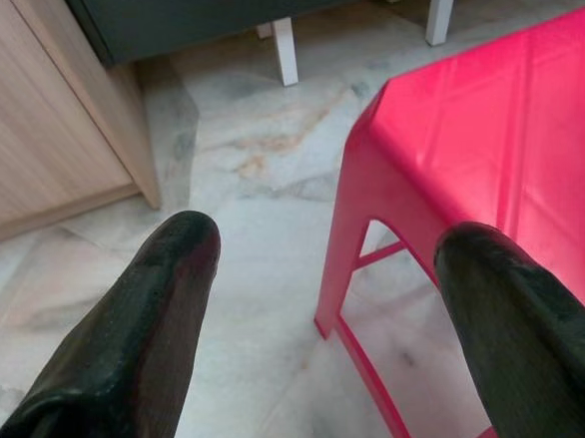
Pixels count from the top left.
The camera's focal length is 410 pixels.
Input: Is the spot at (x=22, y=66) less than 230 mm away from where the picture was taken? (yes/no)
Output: No.
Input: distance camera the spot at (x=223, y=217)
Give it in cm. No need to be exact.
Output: The spot at (x=223, y=217) sits about 80 cm away.
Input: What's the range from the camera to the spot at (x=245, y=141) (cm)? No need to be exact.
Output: Maybe 92 cm.
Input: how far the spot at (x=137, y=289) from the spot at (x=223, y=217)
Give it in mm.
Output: roughly 738 mm
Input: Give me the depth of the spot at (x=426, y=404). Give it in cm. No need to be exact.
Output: 56 cm or so.
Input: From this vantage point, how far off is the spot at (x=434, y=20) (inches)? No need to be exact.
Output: Estimated at 39 in.
